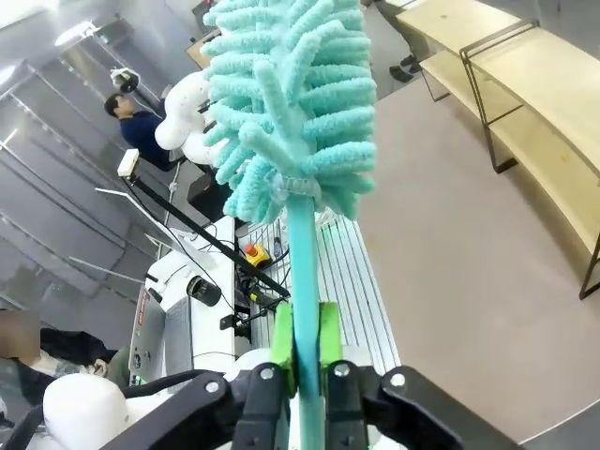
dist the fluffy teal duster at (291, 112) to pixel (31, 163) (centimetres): 426.5
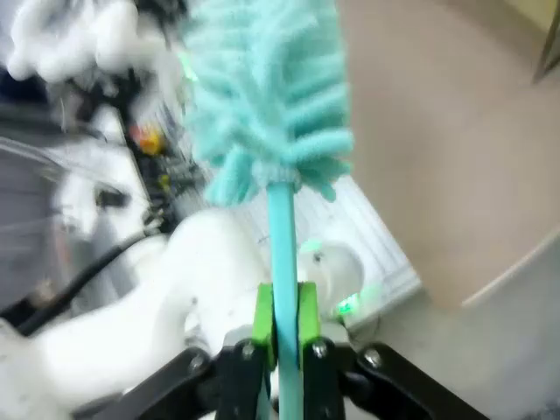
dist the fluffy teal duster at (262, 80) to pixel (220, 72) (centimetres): 1.8
